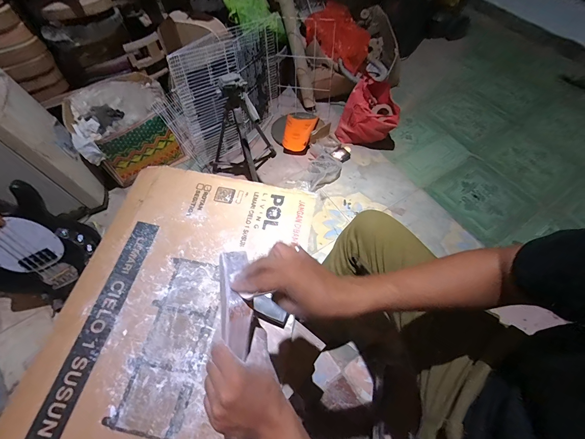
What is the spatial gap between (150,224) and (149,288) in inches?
6.75

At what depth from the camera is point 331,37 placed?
1.35m

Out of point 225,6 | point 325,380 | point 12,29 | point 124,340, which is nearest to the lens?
point 124,340

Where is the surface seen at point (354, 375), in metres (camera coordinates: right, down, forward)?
(0.214, 0.533, 0.986)

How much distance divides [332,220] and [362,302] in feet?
3.02

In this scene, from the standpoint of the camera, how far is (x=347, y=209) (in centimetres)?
130.9

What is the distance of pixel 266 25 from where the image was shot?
4.278ft

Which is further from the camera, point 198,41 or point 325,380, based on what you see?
point 198,41

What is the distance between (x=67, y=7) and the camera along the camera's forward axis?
1.12 meters

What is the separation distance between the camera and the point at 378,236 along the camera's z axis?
2.086ft

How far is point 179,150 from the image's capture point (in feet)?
4.58

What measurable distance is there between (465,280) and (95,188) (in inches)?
55.19

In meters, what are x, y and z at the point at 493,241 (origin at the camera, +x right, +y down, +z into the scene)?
(0.900, 0.100, 1.294)

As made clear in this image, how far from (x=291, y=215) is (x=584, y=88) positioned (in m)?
2.05

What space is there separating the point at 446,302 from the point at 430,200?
1.07 m

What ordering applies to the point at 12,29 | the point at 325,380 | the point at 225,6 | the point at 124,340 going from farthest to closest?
the point at 225,6
the point at 12,29
the point at 325,380
the point at 124,340

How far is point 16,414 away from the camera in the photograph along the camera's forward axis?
560mm

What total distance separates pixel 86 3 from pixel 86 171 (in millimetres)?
653

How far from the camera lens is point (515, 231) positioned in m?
1.32

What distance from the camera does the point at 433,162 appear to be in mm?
1485

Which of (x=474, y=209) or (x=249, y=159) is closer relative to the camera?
(x=249, y=159)

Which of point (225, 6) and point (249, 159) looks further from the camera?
point (225, 6)

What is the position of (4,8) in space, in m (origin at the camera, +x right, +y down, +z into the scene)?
(-1.044, -0.761, 1.044)
